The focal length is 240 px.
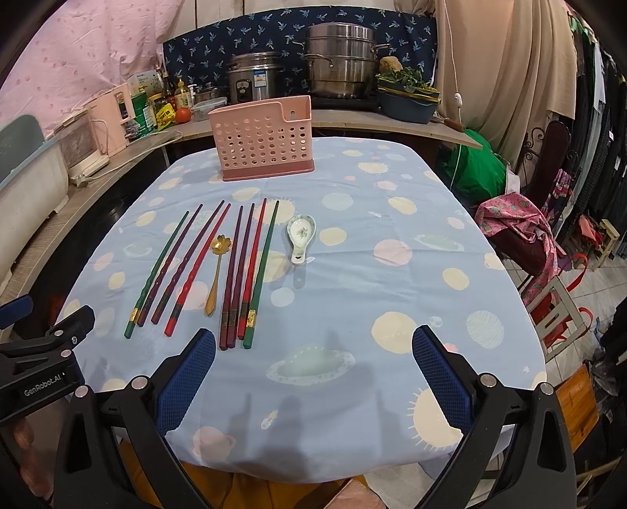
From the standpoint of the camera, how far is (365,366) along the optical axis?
7.62 inches

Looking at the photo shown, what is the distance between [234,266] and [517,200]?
1.092 metres

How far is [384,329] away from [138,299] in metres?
0.291

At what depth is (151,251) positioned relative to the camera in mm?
307

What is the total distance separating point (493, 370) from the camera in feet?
0.569

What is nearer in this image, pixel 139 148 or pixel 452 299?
pixel 452 299

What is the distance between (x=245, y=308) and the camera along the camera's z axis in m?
0.235

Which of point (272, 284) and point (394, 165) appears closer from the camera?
point (272, 284)

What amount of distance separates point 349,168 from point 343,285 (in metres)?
0.294

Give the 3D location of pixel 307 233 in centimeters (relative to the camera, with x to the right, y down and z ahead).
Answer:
(-1.0, -3.9, 31.8)

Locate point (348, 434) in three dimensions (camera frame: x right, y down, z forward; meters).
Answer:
(0.026, 0.133, 0.153)

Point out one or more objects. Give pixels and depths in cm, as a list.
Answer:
- rice cooker [255, 80]: 75.0 cm
- gold flower-headed spoon [216, 270]: 27.9 cm
- white ceramic spoon [301, 239]: 31.2 cm
- pink perforated utensil holder [263, 139]: 39.3 cm

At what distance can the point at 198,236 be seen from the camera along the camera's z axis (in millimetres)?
321

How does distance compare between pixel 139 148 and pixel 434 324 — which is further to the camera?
pixel 139 148

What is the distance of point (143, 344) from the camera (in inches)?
8.07

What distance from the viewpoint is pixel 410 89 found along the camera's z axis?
58.4cm

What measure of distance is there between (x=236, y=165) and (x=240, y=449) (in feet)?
1.476

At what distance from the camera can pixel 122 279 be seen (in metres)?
0.270
